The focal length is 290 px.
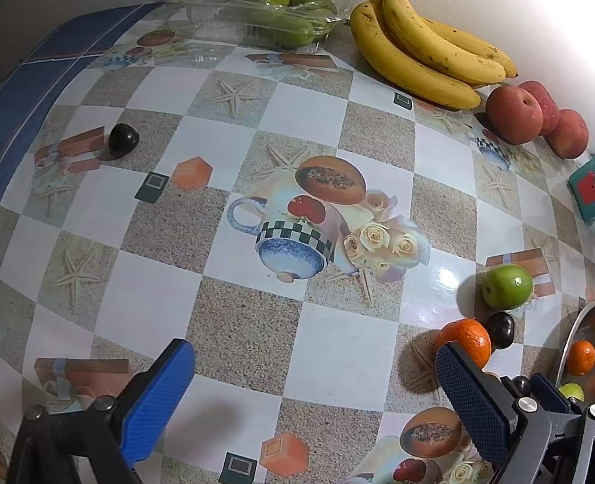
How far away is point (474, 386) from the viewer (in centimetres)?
7.3

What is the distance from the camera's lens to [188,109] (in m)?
0.223

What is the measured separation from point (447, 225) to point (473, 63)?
18.6cm

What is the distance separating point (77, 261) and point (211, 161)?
12.8cm

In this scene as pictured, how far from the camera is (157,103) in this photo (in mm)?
223

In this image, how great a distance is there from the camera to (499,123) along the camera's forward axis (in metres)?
0.255

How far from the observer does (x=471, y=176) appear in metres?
0.235

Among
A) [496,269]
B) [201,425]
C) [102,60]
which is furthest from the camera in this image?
[102,60]

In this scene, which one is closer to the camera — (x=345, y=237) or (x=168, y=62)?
(x=345, y=237)

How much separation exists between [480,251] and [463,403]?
17.2 cm

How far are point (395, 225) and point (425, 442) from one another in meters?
0.163

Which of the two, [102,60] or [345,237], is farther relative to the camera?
[102,60]

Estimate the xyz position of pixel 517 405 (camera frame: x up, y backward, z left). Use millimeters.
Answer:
(-47, -56, -64)

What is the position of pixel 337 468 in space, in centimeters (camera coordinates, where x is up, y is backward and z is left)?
(-14.4, -14.3, -2.4)

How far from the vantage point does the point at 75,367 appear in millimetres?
143

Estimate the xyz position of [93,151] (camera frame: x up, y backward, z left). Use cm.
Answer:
(8.2, -20.1, 18.1)

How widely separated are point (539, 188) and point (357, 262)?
263 millimetres

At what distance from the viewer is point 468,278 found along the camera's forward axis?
20.1cm

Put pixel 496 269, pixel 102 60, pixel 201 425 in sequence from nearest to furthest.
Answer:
pixel 201 425, pixel 496 269, pixel 102 60

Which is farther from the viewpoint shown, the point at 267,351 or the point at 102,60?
the point at 102,60

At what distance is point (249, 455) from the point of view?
0.463 ft

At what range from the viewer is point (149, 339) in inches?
6.30

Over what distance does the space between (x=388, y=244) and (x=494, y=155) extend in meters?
0.185
